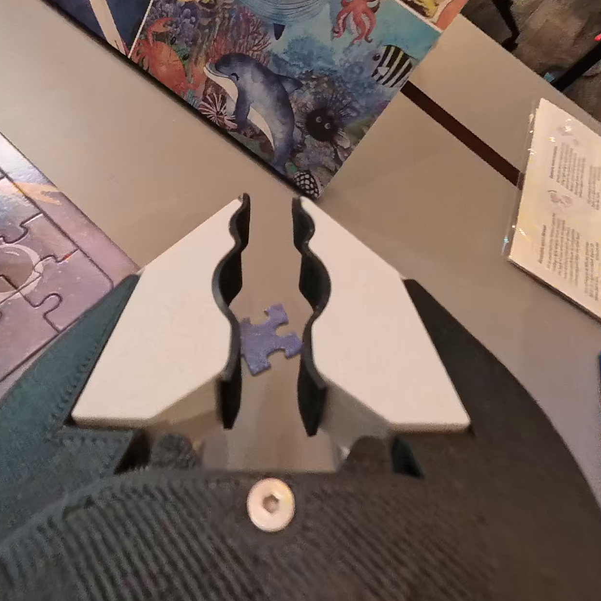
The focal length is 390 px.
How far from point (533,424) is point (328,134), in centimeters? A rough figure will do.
A string stretched from point (328,134) to point (533,424) would measure 19 cm.
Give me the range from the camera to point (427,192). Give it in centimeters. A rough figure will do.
In this image, the depth of point (427,192) is roughly 28 cm.
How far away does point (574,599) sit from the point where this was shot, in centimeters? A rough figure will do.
The depth of point (574,599) is 5 cm.
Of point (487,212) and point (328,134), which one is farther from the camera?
Between point (328,134) and point (487,212), the object deeper in the scene is point (487,212).
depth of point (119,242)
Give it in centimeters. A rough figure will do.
The camera is separated from point (119,242) by 19 cm.
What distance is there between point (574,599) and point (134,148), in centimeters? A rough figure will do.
Measured point to point, point (574,599) and point (134,148) are 24 cm apart.
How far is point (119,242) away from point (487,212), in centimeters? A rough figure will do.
A straight line from point (119,242) to point (487,212) would be 26 cm long.
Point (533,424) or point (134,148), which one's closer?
For point (134,148) versus point (533,424), closer to the camera is point (533,424).
